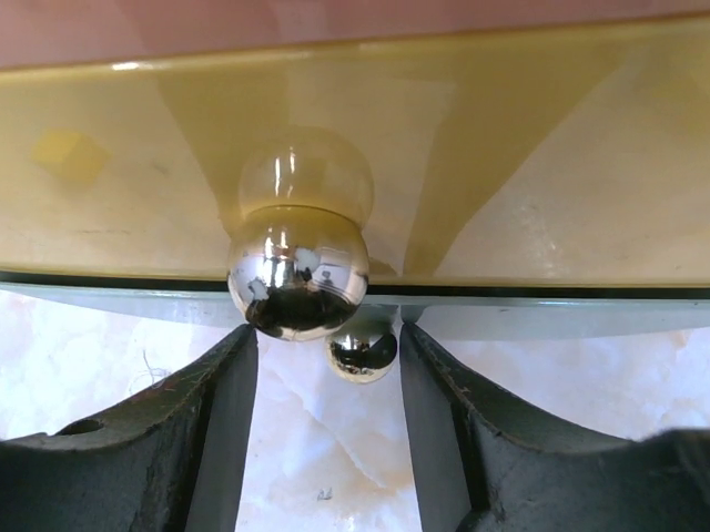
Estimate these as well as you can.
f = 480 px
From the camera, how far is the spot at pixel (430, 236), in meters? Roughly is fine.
Roughly 0.09m from the viewpoint.
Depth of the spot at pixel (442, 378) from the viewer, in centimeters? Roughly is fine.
Around 10cm.
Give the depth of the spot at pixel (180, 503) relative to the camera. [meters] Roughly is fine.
Around 0.07m.
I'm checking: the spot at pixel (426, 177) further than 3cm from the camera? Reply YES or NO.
YES
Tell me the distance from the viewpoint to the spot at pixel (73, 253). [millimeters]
I'd say 112mm.
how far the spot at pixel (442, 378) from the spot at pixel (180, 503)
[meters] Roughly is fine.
About 0.05m apart.
